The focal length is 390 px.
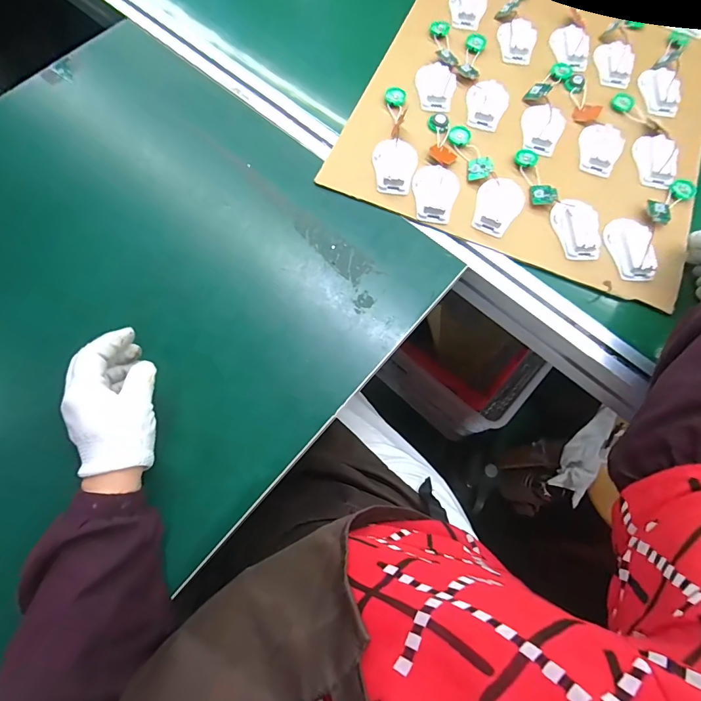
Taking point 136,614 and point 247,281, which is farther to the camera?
point 247,281

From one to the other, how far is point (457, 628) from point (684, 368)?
0.292 meters

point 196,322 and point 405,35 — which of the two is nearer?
point 196,322

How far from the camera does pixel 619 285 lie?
1.455ft

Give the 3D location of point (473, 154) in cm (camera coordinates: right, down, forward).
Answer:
(15.2, -24.2, 48.6)

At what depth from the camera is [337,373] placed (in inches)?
15.77

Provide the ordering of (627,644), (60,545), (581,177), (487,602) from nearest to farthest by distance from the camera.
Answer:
(627,644)
(487,602)
(60,545)
(581,177)

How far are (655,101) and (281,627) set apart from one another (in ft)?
2.350

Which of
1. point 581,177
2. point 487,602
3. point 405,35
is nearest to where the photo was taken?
point 487,602

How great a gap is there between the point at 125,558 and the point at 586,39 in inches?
30.99

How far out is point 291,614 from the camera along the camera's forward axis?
0.221 metres

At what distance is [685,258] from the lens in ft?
1.474

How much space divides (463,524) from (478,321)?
0.486 meters

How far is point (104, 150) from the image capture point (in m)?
0.457

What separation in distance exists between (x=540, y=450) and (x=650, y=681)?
0.732 meters

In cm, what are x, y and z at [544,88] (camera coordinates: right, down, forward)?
(25.1, -33.8, 50.9)

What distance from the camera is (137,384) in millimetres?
340

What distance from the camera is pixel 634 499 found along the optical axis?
274 millimetres

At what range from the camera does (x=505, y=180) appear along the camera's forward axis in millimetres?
471

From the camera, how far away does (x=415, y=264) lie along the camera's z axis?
1.465 feet

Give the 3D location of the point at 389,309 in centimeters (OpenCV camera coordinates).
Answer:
(4.2, -4.5, 42.8)

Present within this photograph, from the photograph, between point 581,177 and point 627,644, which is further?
point 581,177

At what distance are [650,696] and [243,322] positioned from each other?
0.386 metres
